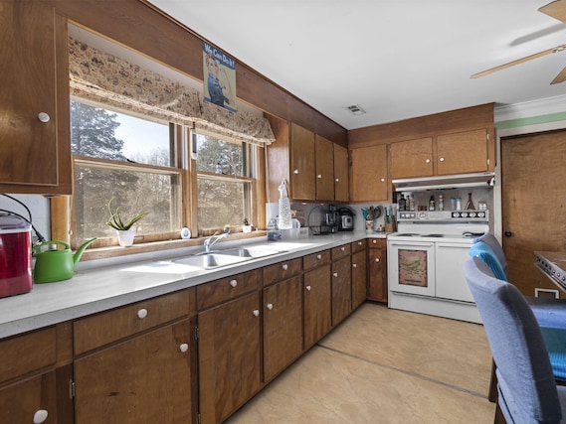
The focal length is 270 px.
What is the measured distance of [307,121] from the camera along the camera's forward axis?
3.11 metres

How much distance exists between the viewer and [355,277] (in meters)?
3.26

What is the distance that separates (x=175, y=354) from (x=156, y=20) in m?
1.81

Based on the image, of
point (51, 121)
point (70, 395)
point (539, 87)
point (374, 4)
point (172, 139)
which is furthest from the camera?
point (539, 87)

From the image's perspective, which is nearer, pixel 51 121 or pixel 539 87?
pixel 51 121

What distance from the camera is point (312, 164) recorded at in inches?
125

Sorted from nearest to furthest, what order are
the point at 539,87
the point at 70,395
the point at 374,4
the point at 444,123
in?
the point at 70,395 → the point at 374,4 → the point at 539,87 → the point at 444,123

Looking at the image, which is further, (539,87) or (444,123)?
(444,123)

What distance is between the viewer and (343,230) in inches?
163

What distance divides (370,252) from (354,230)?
69cm

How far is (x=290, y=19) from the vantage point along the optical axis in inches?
66.6

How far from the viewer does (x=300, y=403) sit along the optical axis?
69.4 inches

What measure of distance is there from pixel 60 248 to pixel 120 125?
0.86 metres

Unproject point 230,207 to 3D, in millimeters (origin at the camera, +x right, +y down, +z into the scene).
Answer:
(-514, -48, 2633)

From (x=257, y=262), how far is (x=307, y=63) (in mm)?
1638

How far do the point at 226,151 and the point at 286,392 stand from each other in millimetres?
2040

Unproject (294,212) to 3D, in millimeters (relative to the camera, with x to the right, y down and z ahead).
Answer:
(134, 1, 3187)

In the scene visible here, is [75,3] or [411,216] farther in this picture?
[411,216]

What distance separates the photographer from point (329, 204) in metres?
3.73

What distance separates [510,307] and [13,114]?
1.75 m

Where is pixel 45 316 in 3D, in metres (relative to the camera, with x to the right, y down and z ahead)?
(-0.75, 0.33, 0.83)

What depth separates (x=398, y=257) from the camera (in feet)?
11.1

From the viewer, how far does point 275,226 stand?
9.35 feet
